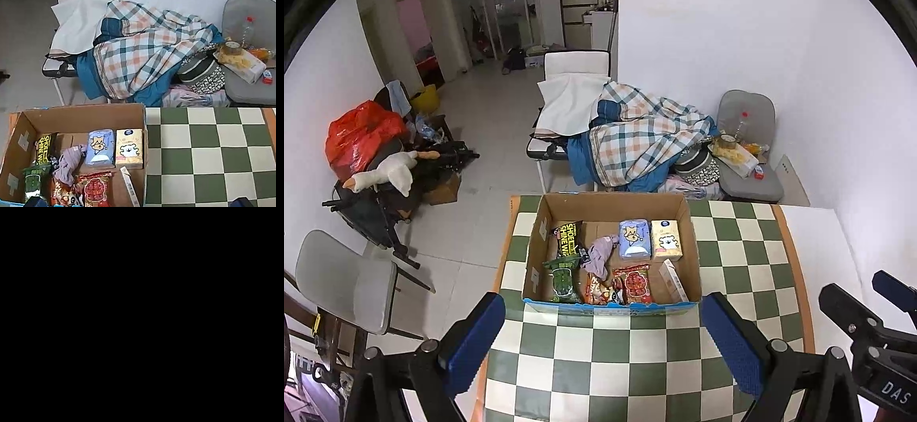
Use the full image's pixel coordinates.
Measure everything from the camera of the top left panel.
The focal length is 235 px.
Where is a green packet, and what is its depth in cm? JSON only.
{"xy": [34, 183], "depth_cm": 49.6}
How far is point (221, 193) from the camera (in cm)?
51.0
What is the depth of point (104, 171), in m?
0.555
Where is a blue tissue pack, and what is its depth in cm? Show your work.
Pixel: (100, 148)
Edges: (86, 147), (115, 148)
Apparent size = sqrt((115 - 86)^2 + (148 - 147)^2) = 29 px
True size ≈ 7.2 cm
Depth = focal length * true size / apparent size = 235 * 7.2 / 29 = 58.3 cm
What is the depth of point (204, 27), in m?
1.058
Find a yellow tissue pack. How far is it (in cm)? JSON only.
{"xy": [129, 148], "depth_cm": 53.2}
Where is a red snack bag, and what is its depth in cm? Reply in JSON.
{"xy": [96, 190], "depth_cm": 50.0}
